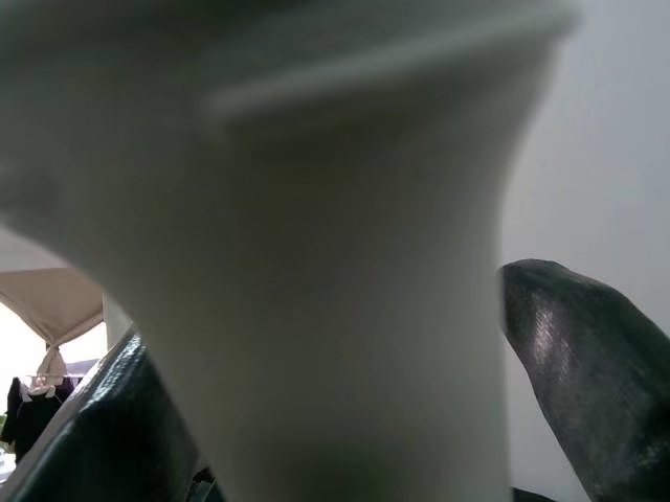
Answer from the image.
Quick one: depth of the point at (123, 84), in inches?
3.6 in
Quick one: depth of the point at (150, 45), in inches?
3.7 in
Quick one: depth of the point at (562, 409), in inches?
2.8 in
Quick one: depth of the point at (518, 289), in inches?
2.9 in
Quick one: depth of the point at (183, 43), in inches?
3.8 in
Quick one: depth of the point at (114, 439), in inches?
2.5 in
